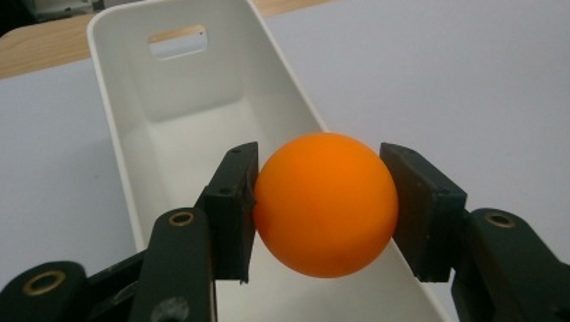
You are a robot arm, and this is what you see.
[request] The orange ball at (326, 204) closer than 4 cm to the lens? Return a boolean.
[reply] false
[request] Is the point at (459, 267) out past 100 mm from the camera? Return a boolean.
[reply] false
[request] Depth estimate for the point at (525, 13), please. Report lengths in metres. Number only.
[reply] 0.378
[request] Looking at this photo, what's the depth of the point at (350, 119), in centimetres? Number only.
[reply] 28.3
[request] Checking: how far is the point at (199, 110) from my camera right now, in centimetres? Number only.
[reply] 27.3
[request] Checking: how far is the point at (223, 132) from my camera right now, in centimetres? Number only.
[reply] 26.7
